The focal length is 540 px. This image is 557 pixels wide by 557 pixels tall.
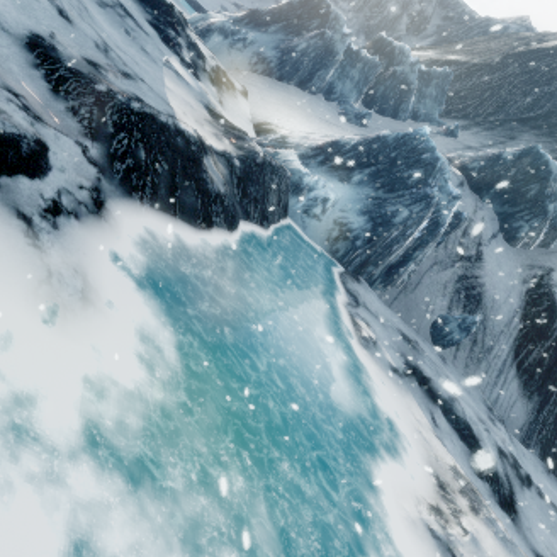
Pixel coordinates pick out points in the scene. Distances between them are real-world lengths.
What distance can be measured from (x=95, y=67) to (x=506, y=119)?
3771cm

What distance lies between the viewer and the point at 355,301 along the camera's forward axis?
19.0 metres

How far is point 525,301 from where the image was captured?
27.2m

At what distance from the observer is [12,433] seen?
5222mm

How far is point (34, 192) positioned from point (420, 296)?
19.7 meters

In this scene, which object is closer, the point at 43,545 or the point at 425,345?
the point at 43,545

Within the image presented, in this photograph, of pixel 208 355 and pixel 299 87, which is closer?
pixel 208 355

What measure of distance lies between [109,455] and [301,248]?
13677 mm

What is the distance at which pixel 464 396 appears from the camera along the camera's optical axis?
21608 mm

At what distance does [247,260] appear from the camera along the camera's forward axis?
13473 millimetres

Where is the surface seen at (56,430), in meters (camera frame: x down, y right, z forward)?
(1.48, -2.25, 5.67)

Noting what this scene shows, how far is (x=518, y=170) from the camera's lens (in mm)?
29239

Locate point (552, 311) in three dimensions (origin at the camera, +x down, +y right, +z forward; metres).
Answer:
(1.21, 12.60, 27.31)

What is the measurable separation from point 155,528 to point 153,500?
0.96 ft

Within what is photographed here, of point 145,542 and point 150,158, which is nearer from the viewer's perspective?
point 145,542

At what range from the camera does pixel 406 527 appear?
11.0 meters

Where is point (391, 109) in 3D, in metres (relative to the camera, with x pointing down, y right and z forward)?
(-12.06, 7.93, 37.66)

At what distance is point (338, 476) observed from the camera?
1046 centimetres

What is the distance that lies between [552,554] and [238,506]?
1365 cm

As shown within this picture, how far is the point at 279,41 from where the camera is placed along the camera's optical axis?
31.5 metres

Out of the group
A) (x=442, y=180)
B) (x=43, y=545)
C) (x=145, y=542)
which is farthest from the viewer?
(x=442, y=180)

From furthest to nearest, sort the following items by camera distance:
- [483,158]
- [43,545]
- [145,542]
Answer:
[483,158] → [145,542] → [43,545]

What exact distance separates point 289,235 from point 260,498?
11.6m
